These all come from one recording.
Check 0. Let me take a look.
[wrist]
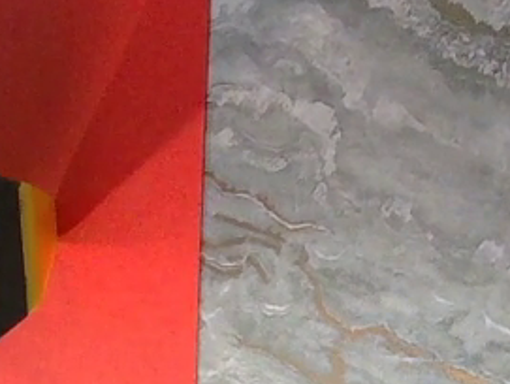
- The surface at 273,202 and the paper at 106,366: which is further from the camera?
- Looks like the paper at 106,366.
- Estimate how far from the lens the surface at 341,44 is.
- Roughly 0.166 m from the viewpoint.
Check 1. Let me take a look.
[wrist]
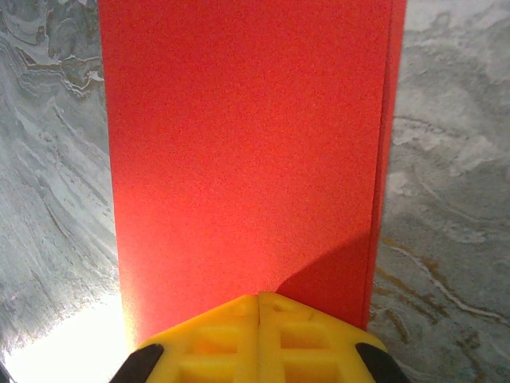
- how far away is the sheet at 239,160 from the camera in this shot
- 0.089 m.
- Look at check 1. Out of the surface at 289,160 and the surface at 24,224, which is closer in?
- It looks like the surface at 289,160 is nearer.
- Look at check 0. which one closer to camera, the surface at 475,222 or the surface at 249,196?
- The surface at 475,222 is closer.
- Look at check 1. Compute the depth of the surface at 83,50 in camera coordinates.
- It's about 0.124 m away.
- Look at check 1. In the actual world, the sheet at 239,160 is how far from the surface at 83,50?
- About 0.088 m apart.
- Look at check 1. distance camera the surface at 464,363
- It's 0.067 m away.
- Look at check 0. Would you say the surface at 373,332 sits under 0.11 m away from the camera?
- No.
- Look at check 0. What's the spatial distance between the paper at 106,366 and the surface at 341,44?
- roughly 0.122 m
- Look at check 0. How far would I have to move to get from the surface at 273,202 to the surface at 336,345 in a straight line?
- The distance is about 0.038 m.
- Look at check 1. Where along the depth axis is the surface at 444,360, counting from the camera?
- About 0.069 m from the camera.
